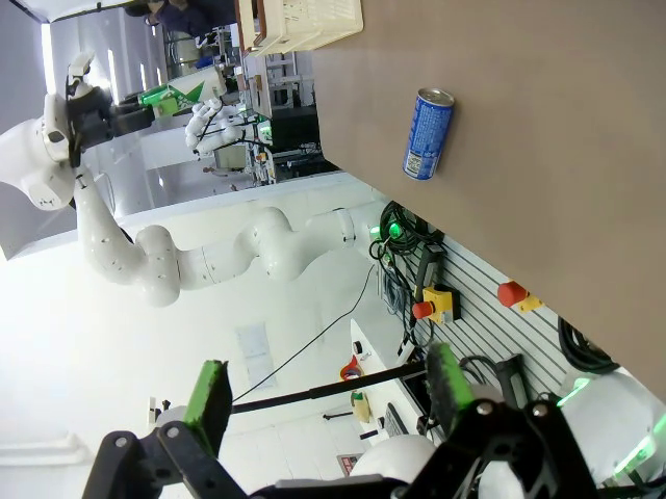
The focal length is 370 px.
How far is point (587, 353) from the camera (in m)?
0.440
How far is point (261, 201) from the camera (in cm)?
188.8
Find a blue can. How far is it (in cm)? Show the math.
Pixel: (428, 132)
Edges: (410, 130), (446, 139)
Size in pixels = sqrt((446 - 410)**2 + (139 - 130)**2) = 37 px
Actual size ~ 5.2 cm
Depth = focal length * actual size / size in pixels = 370 * 5.2 / 37 = 52.0 cm
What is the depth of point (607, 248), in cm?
29.3
